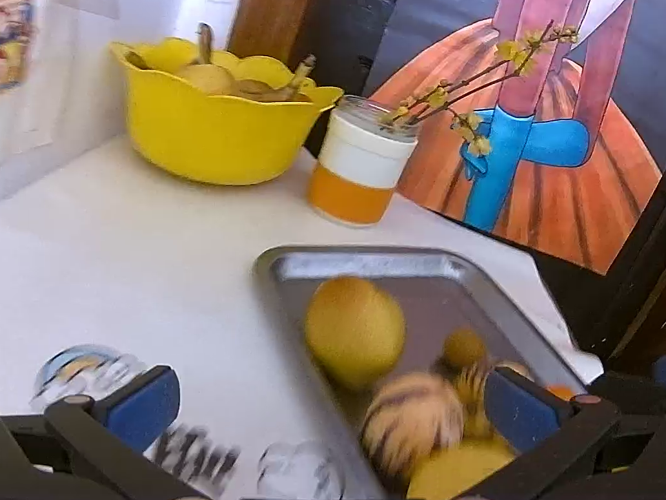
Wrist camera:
The picture puts the striped fruit at [412, 424] at a depth of 20 cm.
The yellow round fruit at [355, 328] appears at a camera distance of 24 cm.
A gripper closing on the yellow round fruit at [355, 328] needs an opening of about 6 cm.
The yellow round fruit at [355, 328] lies at a distance from the white table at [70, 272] of about 17 cm.
The yellow bowl lies at roughly 36 cm from the camera.
The tray lies at roughly 39 cm from the camera.
